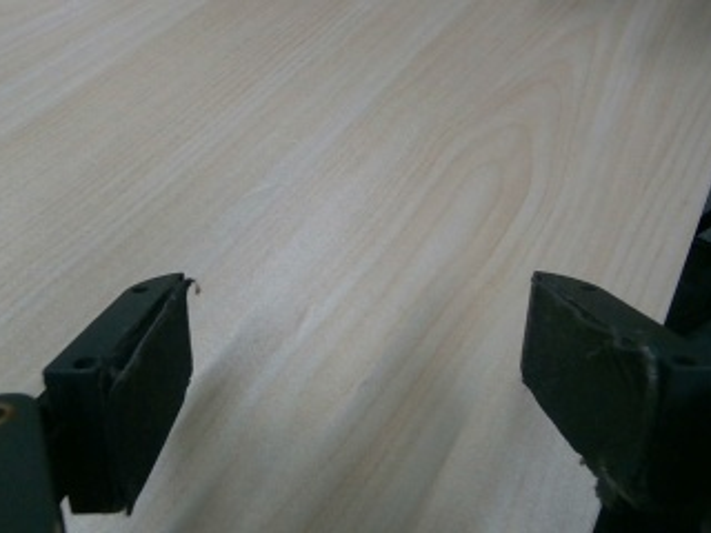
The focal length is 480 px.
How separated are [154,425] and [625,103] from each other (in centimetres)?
19.4

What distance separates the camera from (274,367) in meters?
0.116

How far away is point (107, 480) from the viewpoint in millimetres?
61

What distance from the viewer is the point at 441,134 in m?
0.165

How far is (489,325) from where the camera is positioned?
0.430ft

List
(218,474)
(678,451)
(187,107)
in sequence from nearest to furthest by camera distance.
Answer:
1. (678,451)
2. (218,474)
3. (187,107)

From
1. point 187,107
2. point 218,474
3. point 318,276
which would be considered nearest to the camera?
point 218,474

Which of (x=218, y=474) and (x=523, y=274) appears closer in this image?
(x=218, y=474)

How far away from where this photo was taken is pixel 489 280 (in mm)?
138

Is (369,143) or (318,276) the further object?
(369,143)

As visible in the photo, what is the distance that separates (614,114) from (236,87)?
0.448 ft

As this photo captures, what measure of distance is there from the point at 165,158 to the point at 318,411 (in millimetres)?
89

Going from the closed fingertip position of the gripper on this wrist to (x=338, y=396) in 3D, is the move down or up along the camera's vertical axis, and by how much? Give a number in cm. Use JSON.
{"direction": "down", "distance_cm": 2.4}

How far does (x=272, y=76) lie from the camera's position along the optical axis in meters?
0.168

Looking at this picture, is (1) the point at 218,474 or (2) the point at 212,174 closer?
(1) the point at 218,474

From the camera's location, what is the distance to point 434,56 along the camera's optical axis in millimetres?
185

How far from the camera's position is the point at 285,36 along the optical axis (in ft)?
0.589

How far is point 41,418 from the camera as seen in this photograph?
5.8 cm

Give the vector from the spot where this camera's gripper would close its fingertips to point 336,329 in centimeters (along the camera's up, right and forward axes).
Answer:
(-0.9, -0.6, 1.0)

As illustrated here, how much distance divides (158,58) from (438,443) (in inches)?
6.05

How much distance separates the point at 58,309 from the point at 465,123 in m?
0.138

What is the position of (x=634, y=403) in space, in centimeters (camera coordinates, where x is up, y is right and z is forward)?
(-1.8, 3.7, 6.7)

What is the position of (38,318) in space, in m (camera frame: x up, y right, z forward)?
(-0.013, -0.078, 0.113)

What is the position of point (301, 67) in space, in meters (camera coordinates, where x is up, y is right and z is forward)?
(0.072, -0.020, 0.172)

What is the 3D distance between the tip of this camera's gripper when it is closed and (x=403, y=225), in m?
0.038

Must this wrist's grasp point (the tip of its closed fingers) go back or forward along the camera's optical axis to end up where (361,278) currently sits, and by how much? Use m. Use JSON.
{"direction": "forward", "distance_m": 0.019}

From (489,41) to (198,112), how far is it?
0.118 meters
